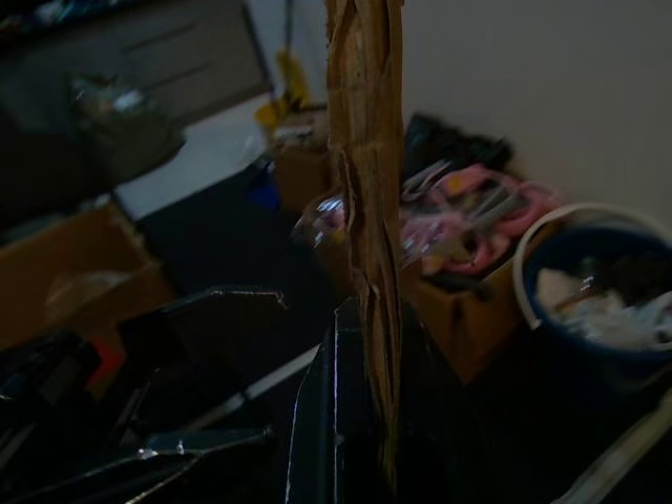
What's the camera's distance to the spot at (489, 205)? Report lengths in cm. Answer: ~83.6 centimeters
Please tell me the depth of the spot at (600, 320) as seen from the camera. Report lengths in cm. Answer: ~71.0 centimeters
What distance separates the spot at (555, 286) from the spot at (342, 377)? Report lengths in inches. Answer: ~33.4 inches
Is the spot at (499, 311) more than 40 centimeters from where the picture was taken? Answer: yes
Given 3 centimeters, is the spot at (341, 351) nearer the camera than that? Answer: no
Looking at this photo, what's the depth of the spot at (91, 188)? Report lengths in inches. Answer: ~35.0 inches
